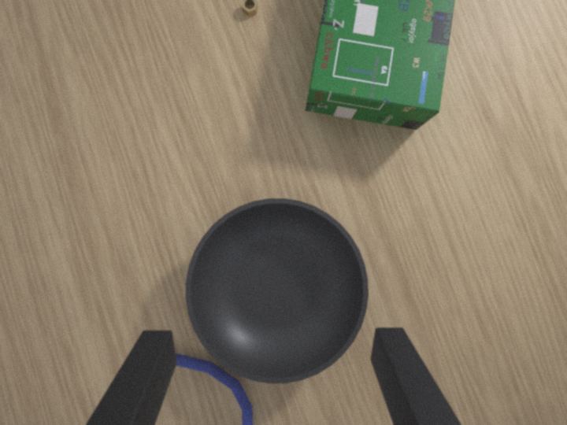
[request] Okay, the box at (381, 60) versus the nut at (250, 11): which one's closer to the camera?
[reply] I'd say the box.
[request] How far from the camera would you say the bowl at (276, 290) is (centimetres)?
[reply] It's roughly 19.4 centimetres from the lens.
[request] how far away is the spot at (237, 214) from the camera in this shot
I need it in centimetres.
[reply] 17.7 centimetres.
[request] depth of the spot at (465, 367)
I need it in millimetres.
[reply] The spot at (465, 367) sits about 196 millimetres away.
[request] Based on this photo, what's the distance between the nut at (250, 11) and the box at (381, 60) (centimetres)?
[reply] Around 9.7 centimetres.
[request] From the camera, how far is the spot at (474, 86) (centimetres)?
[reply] I'd estimate 20.9 centimetres.
